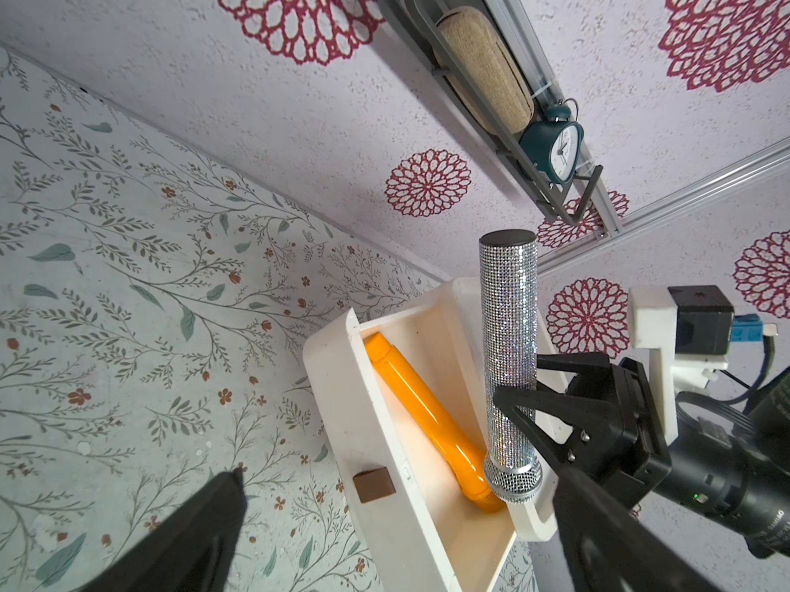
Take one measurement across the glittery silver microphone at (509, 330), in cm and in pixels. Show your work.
Actual span ≈ 20.7 cm
Edges: (507, 230), (513, 502)
Span in the image = √((513 − 507)² + (502 − 230)²) = 272 px
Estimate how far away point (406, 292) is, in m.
0.723
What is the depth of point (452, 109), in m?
0.506
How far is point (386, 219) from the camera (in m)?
0.701
